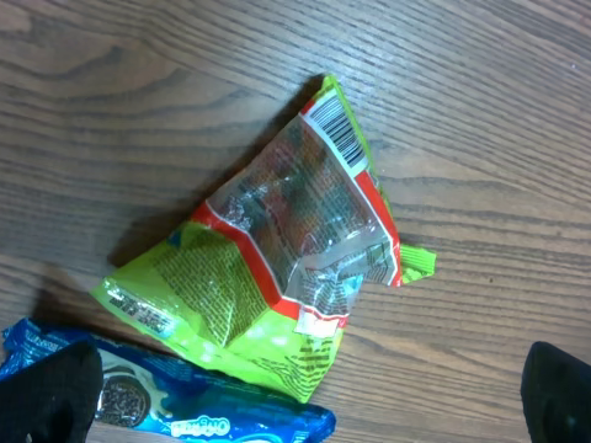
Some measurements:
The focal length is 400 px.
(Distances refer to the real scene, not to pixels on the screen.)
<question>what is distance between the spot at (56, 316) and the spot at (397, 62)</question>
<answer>9.4 inches</answer>
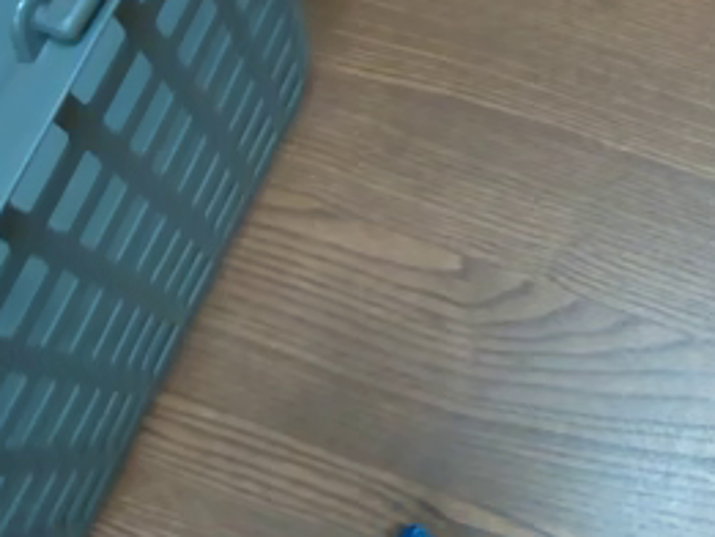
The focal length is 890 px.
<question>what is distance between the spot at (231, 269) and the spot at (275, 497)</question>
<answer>4.9 inches</answer>
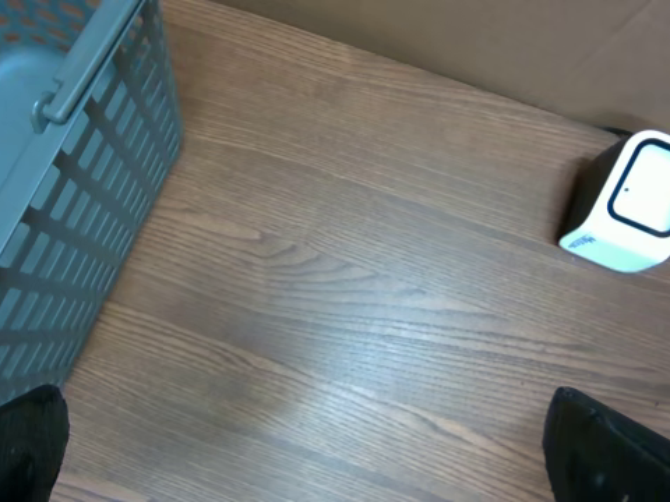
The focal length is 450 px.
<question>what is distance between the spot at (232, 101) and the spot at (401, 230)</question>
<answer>9.5 inches</answer>
